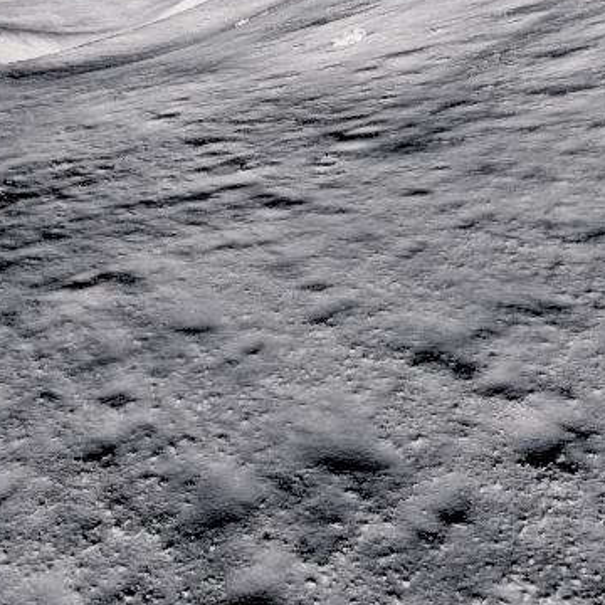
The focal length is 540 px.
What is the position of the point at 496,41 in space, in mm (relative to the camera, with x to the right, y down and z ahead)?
(8210, -11070, 21636)

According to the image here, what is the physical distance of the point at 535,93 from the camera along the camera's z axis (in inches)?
654

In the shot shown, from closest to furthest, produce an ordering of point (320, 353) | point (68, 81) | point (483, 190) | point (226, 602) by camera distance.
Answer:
point (226, 602)
point (320, 353)
point (483, 190)
point (68, 81)

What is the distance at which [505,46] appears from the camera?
68.5ft

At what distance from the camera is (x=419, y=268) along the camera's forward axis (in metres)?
10.5

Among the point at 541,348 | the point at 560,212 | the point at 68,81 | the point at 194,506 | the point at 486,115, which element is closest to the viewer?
the point at 194,506

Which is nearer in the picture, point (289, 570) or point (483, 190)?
point (289, 570)

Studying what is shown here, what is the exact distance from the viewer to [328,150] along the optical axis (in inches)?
654

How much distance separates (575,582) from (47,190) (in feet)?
61.0

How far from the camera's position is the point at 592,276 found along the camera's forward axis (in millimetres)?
9367

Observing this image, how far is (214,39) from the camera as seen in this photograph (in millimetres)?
42732

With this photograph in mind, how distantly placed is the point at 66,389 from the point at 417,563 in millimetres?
6175

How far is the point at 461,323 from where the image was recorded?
8.98m

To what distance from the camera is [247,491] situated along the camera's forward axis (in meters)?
7.04

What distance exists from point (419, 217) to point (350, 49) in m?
18.7

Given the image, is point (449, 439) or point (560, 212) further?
point (560, 212)

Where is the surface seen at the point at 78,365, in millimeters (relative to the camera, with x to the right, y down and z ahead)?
(-4015, 1066, 9719)

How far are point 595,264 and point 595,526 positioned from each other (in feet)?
16.6

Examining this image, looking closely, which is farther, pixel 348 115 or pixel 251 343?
pixel 348 115

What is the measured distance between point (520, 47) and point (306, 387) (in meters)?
18.4

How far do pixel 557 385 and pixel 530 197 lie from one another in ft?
18.6

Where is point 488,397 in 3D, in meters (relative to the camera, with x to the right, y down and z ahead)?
(2.49, 1.21, 7.66)

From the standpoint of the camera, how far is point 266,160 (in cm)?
1701
